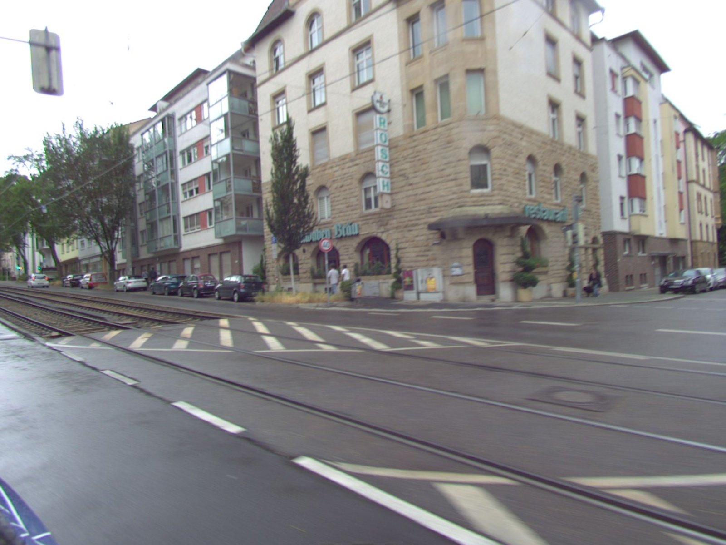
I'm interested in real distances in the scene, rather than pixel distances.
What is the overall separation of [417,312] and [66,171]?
127 feet

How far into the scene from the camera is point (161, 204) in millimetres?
42628

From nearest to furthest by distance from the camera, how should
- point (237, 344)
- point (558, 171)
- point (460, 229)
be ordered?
1. point (237, 344)
2. point (460, 229)
3. point (558, 171)

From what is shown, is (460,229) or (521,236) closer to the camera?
(460,229)

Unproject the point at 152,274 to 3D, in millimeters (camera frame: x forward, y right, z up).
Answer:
(41803, -19442, -129)

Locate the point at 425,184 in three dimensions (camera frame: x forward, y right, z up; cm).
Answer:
(2085, 290, 396)

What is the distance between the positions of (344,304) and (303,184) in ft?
21.9

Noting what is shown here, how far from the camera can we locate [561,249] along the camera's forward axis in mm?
23655

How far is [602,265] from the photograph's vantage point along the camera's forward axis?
27647 millimetres

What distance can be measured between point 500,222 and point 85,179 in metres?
37.0

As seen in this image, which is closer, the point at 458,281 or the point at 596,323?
the point at 596,323

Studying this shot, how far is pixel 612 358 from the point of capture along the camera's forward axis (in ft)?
23.3

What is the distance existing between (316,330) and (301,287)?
15713mm

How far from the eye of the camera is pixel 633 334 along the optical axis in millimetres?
9419

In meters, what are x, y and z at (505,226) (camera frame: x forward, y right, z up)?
(19.29, 6.07, 1.90)

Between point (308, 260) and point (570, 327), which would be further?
point (308, 260)

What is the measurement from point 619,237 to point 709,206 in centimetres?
3728

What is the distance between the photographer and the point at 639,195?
107ft

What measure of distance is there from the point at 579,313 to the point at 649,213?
82.0 feet

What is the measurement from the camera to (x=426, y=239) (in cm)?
2093

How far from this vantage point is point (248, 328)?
1299cm

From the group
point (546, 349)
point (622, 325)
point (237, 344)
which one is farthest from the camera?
point (622, 325)

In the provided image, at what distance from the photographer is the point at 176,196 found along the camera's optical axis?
133 ft
